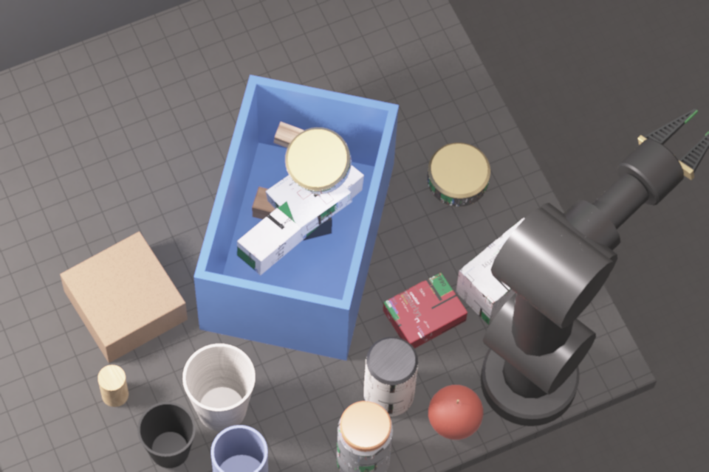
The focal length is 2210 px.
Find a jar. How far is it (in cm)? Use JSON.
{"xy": [364, 439], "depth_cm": 273.7}
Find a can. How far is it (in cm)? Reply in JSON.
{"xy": [391, 375], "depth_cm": 279.0}
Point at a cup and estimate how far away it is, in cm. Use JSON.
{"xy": [219, 385], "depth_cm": 290.0}
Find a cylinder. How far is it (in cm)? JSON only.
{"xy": [113, 386], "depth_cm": 284.2}
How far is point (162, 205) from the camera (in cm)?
302.1
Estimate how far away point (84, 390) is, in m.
2.903
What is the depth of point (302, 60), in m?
3.123
